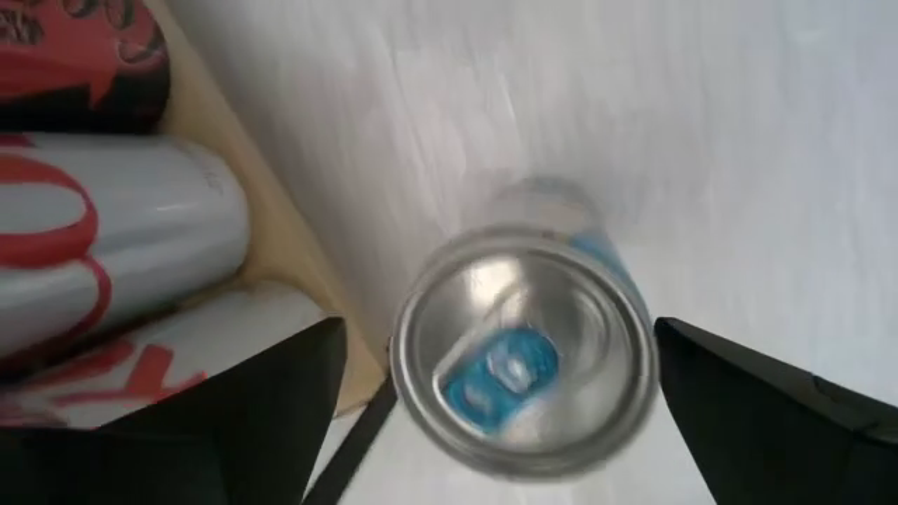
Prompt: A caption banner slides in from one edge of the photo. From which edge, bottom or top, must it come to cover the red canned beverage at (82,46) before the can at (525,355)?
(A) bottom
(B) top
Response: B

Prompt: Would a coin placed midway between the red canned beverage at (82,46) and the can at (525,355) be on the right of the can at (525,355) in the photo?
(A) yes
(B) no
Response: B

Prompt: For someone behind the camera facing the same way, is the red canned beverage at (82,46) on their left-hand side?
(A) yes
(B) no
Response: A

